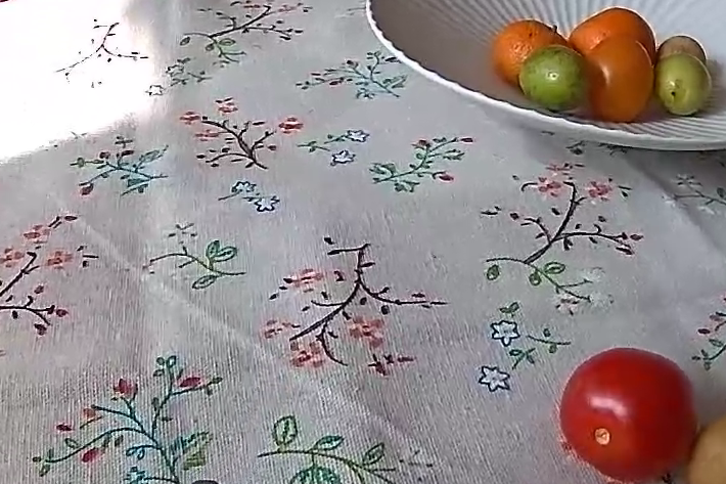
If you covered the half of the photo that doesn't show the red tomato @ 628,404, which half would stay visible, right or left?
right
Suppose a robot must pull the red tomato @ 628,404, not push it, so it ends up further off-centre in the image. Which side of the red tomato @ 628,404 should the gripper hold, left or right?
right
